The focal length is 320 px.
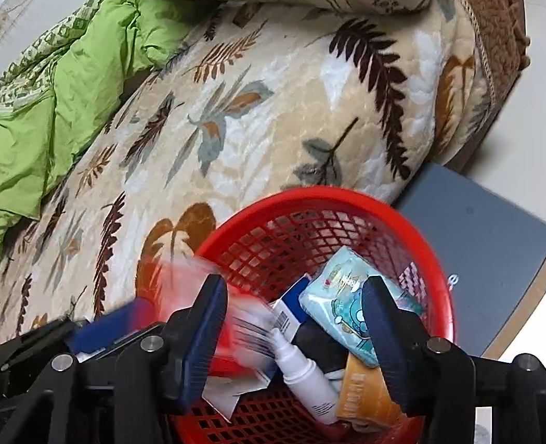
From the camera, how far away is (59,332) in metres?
0.15

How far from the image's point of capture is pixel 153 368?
0.231ft

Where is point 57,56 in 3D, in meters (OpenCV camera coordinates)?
(-0.668, -0.477, 0.707)

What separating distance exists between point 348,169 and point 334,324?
0.14 meters

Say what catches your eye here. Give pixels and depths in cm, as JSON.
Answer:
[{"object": "teal wipes pack", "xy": [345, 301], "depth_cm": 20.7}, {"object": "white bottle", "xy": [307, 380], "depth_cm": 23.0}, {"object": "orange cup", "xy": [363, 400], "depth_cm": 19.1}]

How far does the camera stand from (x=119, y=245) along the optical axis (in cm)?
35.0

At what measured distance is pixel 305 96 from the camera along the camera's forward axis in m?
0.29

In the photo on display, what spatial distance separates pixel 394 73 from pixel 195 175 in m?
0.23

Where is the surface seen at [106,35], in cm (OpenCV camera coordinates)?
(-44.2, -46.8, 63.8)

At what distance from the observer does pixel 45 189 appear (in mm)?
706

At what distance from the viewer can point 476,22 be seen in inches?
10.72

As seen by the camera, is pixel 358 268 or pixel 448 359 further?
pixel 358 268

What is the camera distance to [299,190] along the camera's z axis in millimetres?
225

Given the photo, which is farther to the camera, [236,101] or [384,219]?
[236,101]

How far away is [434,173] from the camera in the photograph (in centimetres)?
35.3

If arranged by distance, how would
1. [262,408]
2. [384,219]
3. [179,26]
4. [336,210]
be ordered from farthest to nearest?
1. [179,26]
2. [262,408]
3. [336,210]
4. [384,219]

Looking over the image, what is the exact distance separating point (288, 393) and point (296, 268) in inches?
4.55

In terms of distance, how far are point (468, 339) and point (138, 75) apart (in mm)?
900
